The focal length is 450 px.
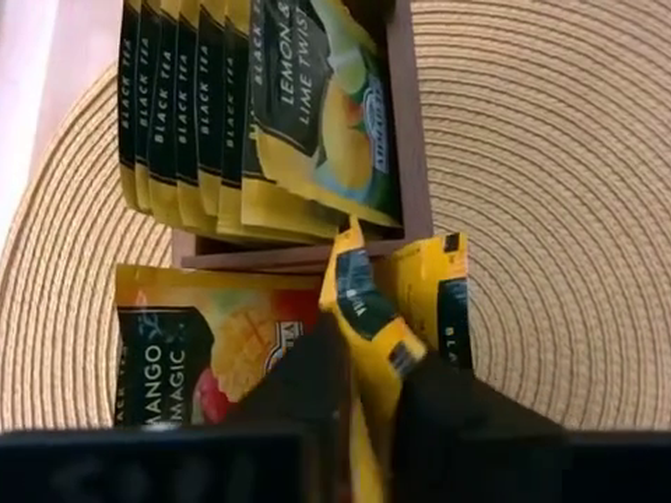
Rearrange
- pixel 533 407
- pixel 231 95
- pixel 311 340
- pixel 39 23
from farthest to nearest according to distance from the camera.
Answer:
pixel 39 23 → pixel 533 407 → pixel 231 95 → pixel 311 340

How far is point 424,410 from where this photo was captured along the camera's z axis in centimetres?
6.9

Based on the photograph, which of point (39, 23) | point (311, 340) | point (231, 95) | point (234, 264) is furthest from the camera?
point (39, 23)

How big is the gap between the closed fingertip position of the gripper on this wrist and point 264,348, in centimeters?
4.5

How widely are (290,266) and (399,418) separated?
65 millimetres

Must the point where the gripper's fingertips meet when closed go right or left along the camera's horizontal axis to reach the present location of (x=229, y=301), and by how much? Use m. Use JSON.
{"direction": "left", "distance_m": 0.038}

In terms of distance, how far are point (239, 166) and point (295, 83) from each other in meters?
0.025

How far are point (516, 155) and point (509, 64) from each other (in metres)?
0.037

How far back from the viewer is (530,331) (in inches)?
6.53

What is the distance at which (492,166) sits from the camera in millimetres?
177

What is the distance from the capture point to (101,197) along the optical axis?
198 mm

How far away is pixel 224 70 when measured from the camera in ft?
0.364

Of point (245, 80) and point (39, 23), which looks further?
point (39, 23)

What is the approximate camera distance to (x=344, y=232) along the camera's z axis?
121 mm

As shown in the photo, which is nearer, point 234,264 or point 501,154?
point 234,264

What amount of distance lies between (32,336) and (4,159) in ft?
0.290

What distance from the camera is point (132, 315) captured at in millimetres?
113

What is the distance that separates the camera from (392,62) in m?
0.136

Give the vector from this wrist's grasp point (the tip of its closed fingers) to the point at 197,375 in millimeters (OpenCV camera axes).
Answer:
(-45, 14, 15)

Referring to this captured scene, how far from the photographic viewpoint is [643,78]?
172 millimetres

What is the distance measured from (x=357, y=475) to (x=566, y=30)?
0.181 metres

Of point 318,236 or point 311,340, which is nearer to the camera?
point 311,340

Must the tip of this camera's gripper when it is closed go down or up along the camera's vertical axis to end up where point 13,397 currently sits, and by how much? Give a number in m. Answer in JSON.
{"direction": "down", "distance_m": 0.044}

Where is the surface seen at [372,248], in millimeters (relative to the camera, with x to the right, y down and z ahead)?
(10, -1, 126)

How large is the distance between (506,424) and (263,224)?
0.069 metres

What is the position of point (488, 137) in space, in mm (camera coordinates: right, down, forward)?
(59, -44, 179)

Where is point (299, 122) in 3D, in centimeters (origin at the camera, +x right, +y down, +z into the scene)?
(-0.9, -3.2, 11.1)
